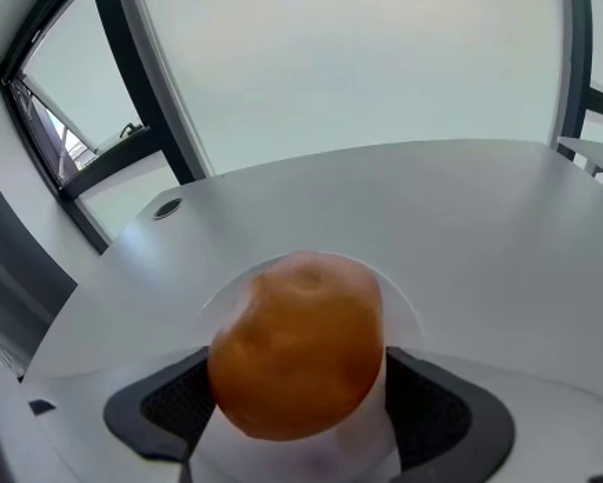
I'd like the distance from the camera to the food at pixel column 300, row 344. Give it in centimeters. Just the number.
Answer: 6.0
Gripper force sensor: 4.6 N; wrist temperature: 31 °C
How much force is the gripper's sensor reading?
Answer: 4.6 N
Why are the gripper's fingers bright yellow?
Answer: They aren't; they're black.
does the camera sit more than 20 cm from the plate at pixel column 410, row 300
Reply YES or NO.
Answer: NO.
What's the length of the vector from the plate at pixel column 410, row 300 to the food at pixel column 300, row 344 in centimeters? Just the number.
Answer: 10.6
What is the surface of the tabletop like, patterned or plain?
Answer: Plain and smooth
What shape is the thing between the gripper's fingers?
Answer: It is roundish and a bit lumpy.
